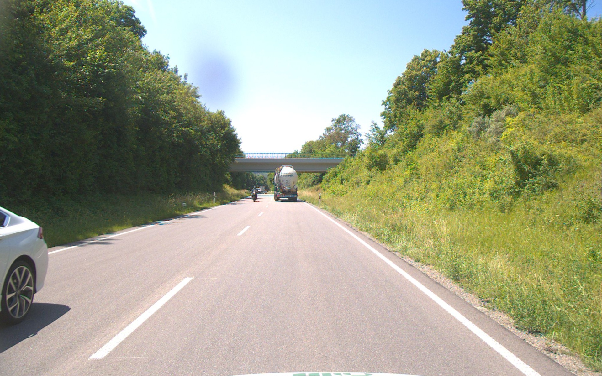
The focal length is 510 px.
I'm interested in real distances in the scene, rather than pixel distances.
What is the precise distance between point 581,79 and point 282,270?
21255 mm

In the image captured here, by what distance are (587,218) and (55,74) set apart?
19.9 meters

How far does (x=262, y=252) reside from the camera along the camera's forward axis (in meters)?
11.8

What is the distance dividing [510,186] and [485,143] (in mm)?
9672

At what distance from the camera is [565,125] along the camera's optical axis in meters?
21.4

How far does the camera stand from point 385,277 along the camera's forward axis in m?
8.74

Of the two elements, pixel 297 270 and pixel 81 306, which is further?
pixel 297 270

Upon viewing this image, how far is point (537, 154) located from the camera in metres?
17.5

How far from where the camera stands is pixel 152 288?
757 centimetres

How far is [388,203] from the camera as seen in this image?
33636 millimetres

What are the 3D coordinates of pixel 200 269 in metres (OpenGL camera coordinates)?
(-1.94, -1.48, -9.29)

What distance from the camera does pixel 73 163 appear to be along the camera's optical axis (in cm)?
2441

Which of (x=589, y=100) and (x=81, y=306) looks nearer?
(x=81, y=306)

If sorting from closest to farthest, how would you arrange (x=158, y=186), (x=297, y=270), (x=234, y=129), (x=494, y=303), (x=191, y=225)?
(x=494, y=303), (x=297, y=270), (x=191, y=225), (x=158, y=186), (x=234, y=129)

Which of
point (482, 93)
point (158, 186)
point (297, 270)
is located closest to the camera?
point (297, 270)

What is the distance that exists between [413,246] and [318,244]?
2529mm

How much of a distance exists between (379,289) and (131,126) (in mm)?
27211

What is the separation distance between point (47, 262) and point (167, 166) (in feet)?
128

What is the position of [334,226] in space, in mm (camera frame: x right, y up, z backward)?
(1169, -1602, -20521)

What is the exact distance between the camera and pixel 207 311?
6196mm

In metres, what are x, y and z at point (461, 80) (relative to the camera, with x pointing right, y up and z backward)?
(14.33, 9.21, -46.63)

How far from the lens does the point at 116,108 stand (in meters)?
28.7

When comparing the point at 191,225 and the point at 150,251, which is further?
the point at 191,225
